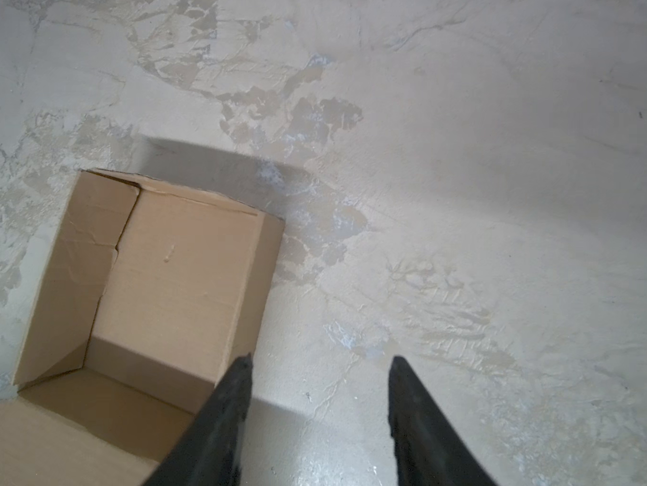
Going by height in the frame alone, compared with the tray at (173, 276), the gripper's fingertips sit lower.
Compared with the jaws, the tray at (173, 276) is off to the left.
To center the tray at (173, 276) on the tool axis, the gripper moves 0.121 m left and 0.091 m down.
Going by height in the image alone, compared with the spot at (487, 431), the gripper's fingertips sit higher.
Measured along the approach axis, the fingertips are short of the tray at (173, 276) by 0.155 m.
